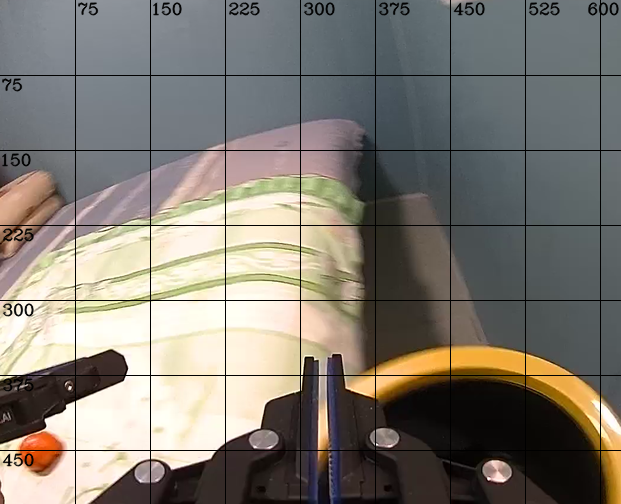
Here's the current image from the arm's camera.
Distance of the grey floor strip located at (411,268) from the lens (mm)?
I'd say 1303 mm.
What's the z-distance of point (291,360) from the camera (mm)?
381 mm from the camera.
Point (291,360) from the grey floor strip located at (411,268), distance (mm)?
I'd say 1003 mm.
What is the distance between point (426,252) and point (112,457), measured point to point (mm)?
roughly 1253 mm
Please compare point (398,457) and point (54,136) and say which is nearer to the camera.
Point (398,457) is closer to the camera.
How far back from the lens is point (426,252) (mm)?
Depth: 1349 mm.
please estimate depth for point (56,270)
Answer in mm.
856 mm or so.
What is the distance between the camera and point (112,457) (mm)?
307 mm, roughly.
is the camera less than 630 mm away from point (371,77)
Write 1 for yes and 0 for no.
0
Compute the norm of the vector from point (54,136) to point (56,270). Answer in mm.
Just about 1364 mm.
